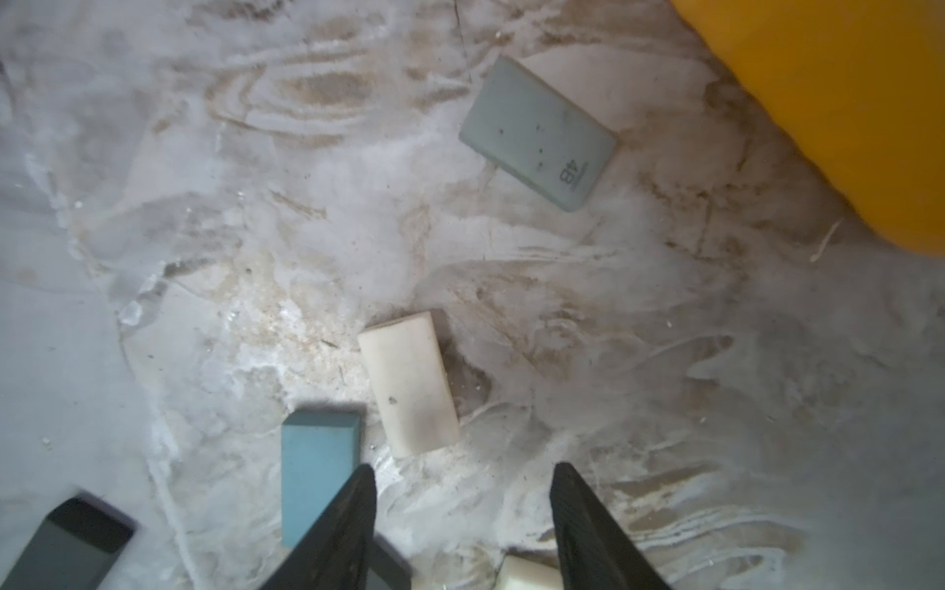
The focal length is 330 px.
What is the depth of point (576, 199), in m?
0.105
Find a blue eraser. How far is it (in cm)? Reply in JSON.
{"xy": [320, 435], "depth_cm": 11.3}
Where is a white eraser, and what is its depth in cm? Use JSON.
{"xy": [398, 345], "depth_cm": 10.9}
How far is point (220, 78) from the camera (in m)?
0.104
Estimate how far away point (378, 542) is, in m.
0.130
